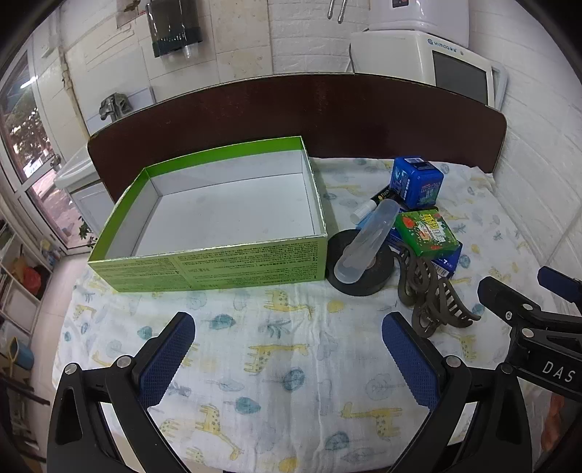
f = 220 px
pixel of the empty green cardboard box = (204, 262)
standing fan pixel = Standing fan not visible.
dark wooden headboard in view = Yes.
